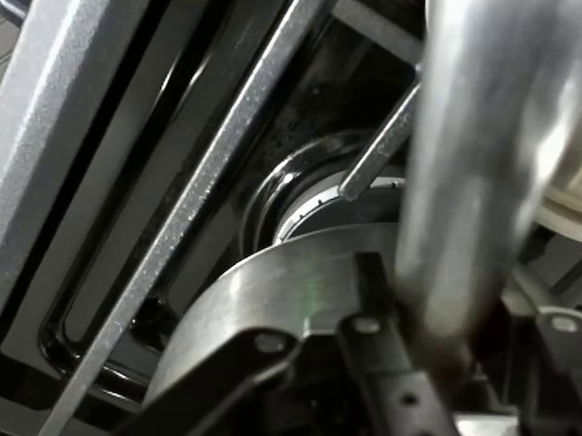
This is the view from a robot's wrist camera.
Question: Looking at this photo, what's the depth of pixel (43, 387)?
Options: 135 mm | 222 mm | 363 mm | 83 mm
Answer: 363 mm

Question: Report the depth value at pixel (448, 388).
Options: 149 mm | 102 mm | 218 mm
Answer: 149 mm

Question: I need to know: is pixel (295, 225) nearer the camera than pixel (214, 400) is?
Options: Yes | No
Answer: No

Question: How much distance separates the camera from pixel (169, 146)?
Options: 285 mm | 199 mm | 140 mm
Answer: 285 mm

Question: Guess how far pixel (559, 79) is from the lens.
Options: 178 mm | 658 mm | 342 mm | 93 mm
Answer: 93 mm

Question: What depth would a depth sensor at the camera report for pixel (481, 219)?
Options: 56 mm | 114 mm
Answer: 114 mm

